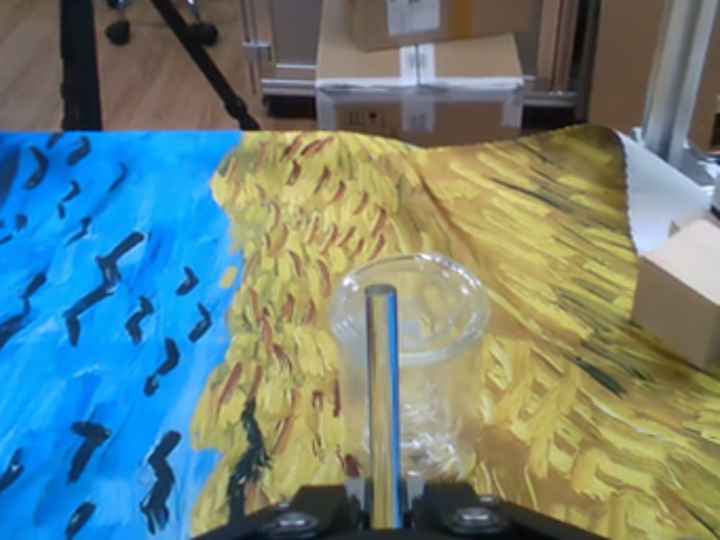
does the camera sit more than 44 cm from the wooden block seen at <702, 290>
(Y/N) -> Y.
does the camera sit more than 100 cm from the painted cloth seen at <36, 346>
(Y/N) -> N.
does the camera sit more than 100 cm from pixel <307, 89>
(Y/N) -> Y.
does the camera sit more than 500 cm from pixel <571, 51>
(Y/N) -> N.
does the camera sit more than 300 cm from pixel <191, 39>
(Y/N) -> N.
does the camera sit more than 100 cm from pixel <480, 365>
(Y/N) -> N.
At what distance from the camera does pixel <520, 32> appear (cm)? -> 188.3 cm.
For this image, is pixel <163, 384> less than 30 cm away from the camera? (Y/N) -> N.
